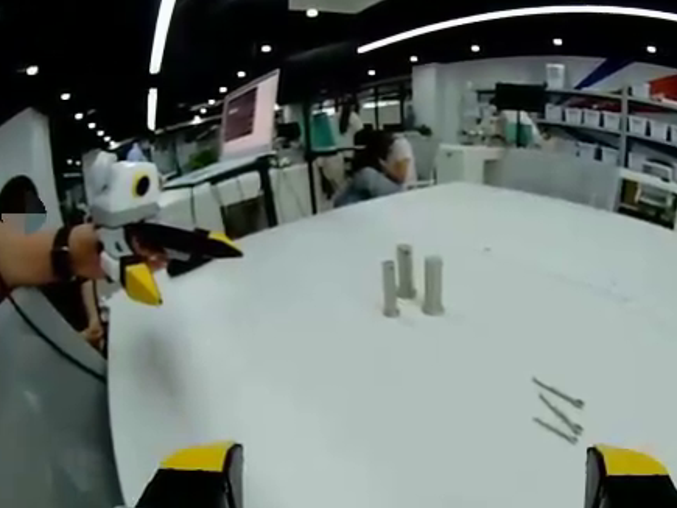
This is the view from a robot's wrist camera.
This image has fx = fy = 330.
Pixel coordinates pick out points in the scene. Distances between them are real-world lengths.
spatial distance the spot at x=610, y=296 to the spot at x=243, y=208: 91.9 inches.
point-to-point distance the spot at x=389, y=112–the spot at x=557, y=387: 265.0 inches.
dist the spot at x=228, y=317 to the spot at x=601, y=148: 215.3 inches.
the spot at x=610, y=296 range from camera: 13.0 inches.
